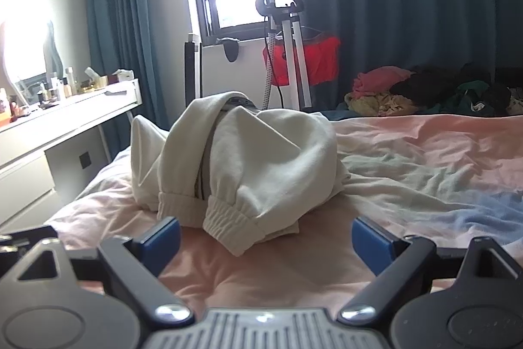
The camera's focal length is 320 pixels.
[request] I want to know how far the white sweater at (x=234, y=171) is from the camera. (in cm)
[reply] 38 cm.
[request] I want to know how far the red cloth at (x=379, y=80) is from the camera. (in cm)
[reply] 143 cm.
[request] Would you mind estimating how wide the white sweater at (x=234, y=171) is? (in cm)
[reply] 32 cm.
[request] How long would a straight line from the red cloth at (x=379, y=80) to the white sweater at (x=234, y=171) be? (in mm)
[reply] 1239 mm.
